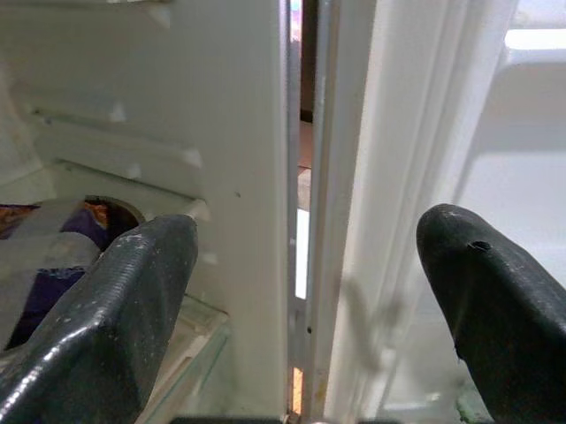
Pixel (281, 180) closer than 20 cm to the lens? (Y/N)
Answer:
N
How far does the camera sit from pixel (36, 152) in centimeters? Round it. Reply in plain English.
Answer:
The z-distance from the camera to pixel (36, 152) is 45 cm.
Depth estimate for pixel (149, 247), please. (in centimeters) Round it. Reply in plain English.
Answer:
Looking through the camera, pixel (149, 247) is about 7 cm away.
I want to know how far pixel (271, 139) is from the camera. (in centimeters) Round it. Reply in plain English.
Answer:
Along the camera's viewing axis, pixel (271, 139) is 29 cm out.
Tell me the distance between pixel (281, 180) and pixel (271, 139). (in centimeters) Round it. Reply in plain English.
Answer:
Between pixel (281, 180) and pixel (271, 139), the distance is 4 cm.
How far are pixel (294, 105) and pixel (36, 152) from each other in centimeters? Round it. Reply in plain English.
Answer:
The actual distance between pixel (294, 105) and pixel (36, 152) is close to 37 cm.
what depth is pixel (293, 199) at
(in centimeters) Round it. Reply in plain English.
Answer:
The camera sees pixel (293, 199) at a depth of 33 cm.
